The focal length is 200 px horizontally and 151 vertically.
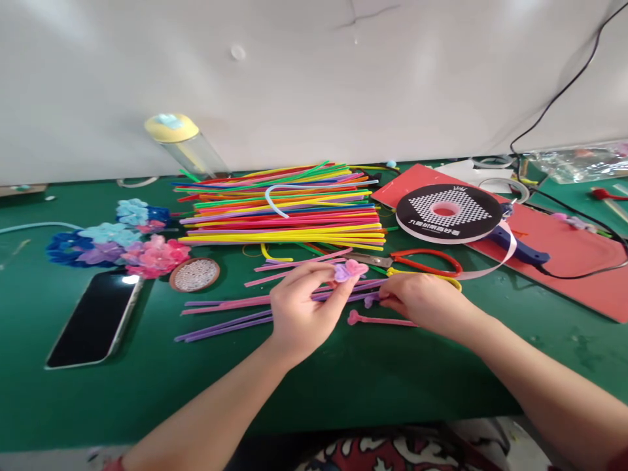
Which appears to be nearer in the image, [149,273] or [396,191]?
[149,273]

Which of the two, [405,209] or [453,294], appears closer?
[453,294]

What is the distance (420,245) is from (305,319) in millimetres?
241

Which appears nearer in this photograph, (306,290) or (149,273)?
(306,290)

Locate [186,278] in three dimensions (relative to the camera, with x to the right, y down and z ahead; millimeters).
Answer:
(-192, 88, 338)

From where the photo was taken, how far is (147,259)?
0.314 meters

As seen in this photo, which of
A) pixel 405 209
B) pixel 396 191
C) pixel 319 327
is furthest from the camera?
pixel 396 191

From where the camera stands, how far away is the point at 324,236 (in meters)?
0.315

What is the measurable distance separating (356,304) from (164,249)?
293 mm

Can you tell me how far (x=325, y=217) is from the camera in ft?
1.138

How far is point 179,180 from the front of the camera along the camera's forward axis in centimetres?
52.1

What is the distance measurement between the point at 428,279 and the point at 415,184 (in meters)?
0.271

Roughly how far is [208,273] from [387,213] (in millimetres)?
325

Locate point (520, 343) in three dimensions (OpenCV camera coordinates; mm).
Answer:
(185, 129, 163)

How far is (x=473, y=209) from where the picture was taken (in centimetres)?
28.9

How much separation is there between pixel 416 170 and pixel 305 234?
0.950 ft

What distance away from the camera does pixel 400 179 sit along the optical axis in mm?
386

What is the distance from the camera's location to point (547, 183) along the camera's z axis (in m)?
0.350

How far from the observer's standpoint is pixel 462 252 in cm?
30.3

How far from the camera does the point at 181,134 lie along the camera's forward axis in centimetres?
33.5

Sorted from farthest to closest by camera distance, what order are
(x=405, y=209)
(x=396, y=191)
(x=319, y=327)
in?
(x=396, y=191)
(x=405, y=209)
(x=319, y=327)

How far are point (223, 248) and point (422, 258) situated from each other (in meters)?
0.327

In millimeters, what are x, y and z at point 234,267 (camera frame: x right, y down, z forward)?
(-125, 67, 343)
